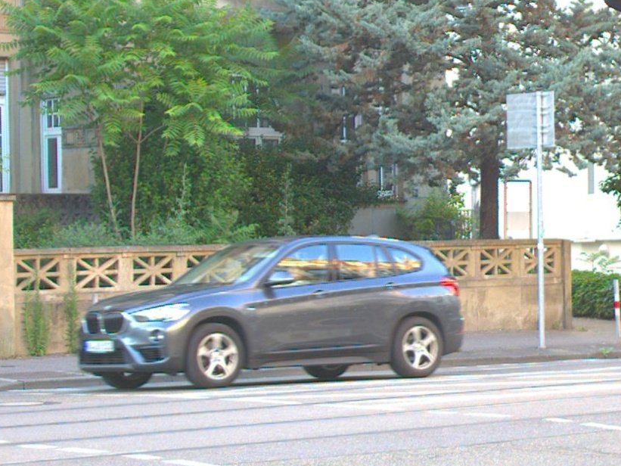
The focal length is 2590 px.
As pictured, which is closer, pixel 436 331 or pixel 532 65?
pixel 436 331

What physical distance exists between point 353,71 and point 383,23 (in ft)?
2.75

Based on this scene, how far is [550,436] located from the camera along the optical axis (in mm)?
19600

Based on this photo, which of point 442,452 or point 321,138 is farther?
point 321,138

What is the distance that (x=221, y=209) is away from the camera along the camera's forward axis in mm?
37022

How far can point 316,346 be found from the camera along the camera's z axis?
27.3 metres

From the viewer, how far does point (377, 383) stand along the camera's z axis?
87.0 ft

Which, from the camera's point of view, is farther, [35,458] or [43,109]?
[43,109]

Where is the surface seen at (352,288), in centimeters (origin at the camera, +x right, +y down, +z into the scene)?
(44, 58, 2736)

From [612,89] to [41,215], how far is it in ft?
28.2

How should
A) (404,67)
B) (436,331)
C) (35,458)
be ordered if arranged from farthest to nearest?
(404,67) > (436,331) > (35,458)

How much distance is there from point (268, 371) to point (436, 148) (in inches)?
448

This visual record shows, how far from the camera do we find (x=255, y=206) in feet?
123

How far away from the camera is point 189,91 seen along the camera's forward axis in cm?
4029

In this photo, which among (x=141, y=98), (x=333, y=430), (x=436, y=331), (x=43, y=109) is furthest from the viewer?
(x=43, y=109)

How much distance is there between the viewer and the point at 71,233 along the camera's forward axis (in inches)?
1499

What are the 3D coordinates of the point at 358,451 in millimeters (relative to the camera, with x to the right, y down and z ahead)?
(345, 1558, 18625)

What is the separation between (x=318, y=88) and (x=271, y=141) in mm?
1966

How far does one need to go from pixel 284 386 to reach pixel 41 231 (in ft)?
39.6

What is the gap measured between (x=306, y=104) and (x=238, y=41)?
404 centimetres

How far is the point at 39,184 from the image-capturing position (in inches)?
1611

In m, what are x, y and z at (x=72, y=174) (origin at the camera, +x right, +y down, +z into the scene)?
(-3.72, -0.91, 40.91)

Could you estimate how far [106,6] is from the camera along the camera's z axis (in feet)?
120
